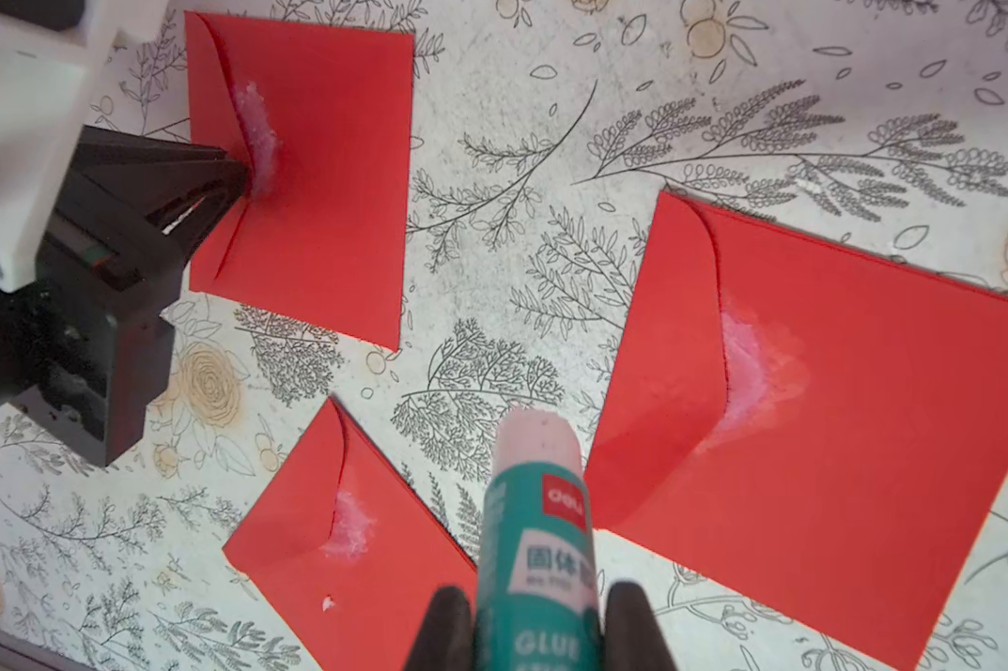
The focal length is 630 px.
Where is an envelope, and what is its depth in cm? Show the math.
Position in the image: (829, 389)
Edges: (761, 602), (870, 256)
Span in pixels = √((870 − 761)² + (602 − 256)²) = 363 px
Actual span ≈ 10.8 cm
Distance from the camera = focal length × actual span ÷ span in pixels = 630 × 10.8 ÷ 363 = 18.7 cm
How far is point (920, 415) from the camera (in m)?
0.17
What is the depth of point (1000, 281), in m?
0.16
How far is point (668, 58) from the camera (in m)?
0.18
